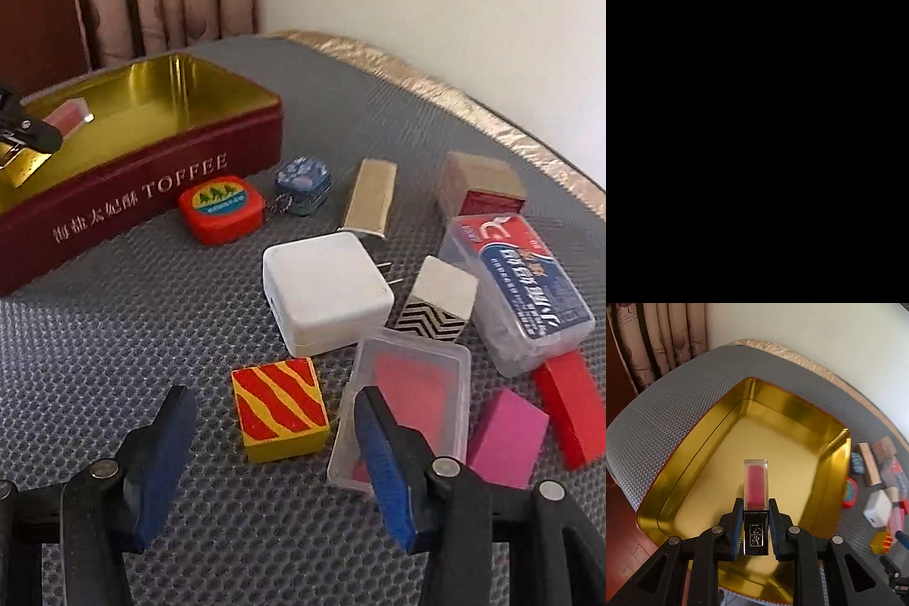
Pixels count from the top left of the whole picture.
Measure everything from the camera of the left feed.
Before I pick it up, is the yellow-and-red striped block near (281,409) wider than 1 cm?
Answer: Yes
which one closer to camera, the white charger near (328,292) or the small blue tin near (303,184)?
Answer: The white charger
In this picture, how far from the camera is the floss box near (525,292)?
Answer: 17 cm
